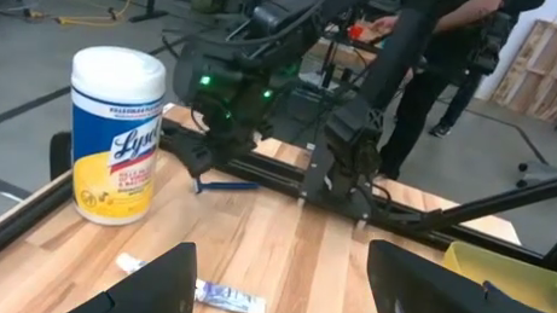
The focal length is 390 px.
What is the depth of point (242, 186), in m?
0.674
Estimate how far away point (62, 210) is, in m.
0.533
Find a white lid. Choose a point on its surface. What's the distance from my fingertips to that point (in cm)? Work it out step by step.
Where the fingertips would meet: at (287, 251), depth: about 11.0 cm
White lid: at (119, 74), depth: about 42.7 cm
Forward = object depth - fingertip depth = 42.7 - 11.0 = 31.7 cm
Right of the fingertips: about -15.5 cm
Down from the fingertips: about -13.8 cm
Total distance = sqrt(forward^2 + right^2 + down^2) = sqrt(31.7^2 + (-15.5)^2 + (-13.8)^2) = 37.9 cm
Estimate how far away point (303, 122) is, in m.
2.785
